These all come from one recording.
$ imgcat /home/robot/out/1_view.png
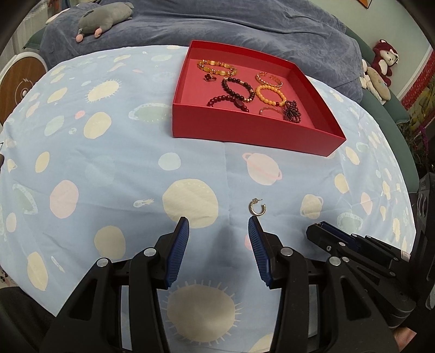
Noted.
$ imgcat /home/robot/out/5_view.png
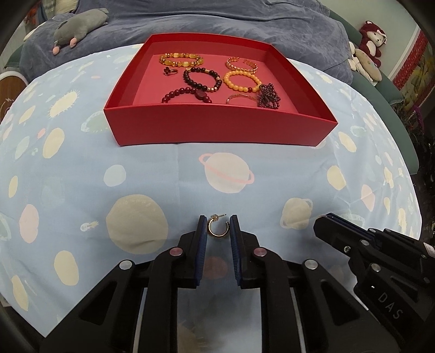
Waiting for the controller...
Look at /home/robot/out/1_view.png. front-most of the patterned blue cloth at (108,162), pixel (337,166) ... The patterned blue cloth at (108,162)
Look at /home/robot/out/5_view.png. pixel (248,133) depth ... 6.3 in
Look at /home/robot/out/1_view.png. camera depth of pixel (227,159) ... 7.4 in
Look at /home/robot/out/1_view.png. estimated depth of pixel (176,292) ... 4.6 in
